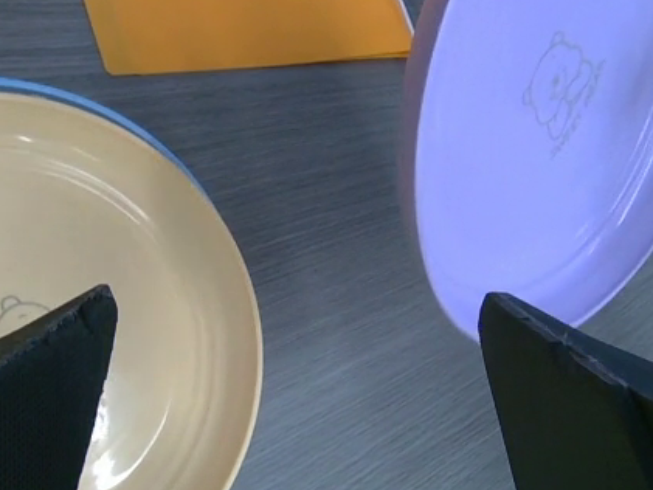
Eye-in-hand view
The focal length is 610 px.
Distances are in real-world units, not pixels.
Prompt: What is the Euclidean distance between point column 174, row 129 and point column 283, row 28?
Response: 4.5 inches

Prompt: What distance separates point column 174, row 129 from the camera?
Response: 13.0 inches

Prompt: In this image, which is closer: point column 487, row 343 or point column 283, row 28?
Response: Point column 487, row 343

